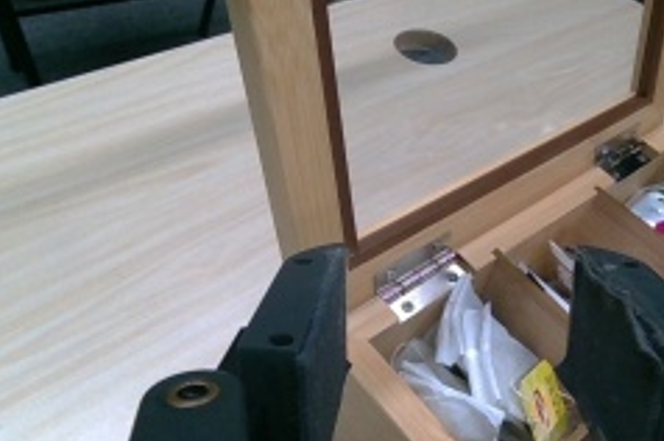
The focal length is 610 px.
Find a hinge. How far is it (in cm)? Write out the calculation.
Position in the image: (417, 283)
Endpoints: (407, 258), (435, 300)
Apparent size = √((435 - 407)² + (300 - 258)²) = 50 px
Actual size ≈ 1.9 cm
Depth = focal length × actual size / apparent size = 610 × 1.9 / 50 = 23.2 cm
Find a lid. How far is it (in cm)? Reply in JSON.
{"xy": [442, 82], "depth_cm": 21.3}
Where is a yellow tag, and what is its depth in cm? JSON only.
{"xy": [542, 403], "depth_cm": 21.8}
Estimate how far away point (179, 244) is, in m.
0.313
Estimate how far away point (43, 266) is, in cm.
29.2
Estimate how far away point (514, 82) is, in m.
0.238
